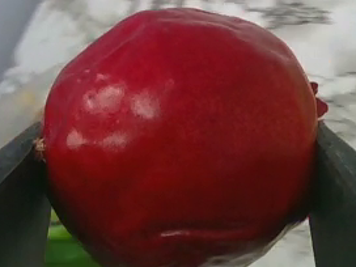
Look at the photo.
<question>the red fruit at (177, 141) how wide
Use mm.</question>
<answer>66</answer>
<question>Depth reading at the red fruit at (177, 141)? Use mm.</question>
<answer>103</answer>
